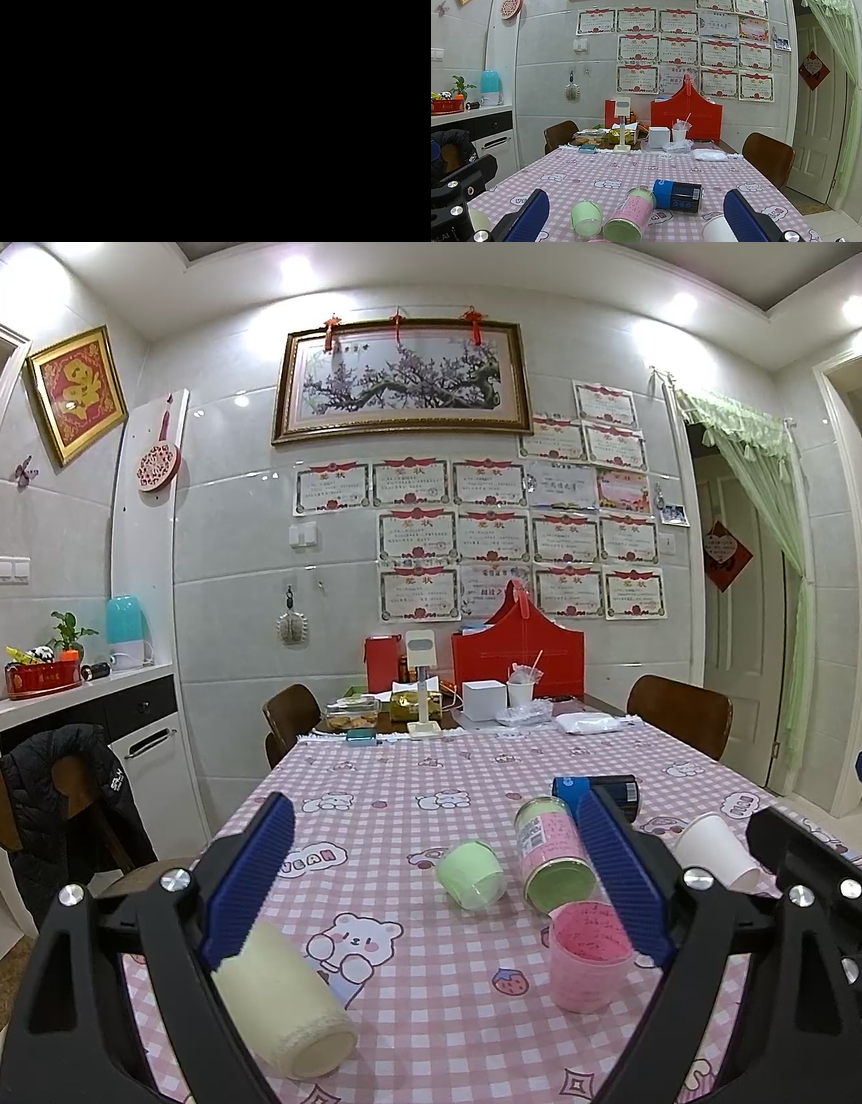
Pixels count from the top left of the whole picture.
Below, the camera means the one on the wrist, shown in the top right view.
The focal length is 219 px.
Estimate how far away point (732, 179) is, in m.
0.64
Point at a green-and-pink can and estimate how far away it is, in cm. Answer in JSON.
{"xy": [631, 219], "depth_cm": 33.3}
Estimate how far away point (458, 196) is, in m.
0.08
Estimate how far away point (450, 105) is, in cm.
94.9
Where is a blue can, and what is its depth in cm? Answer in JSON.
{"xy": [678, 195], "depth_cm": 45.2}
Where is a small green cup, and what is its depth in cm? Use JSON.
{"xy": [586, 217], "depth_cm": 35.8}
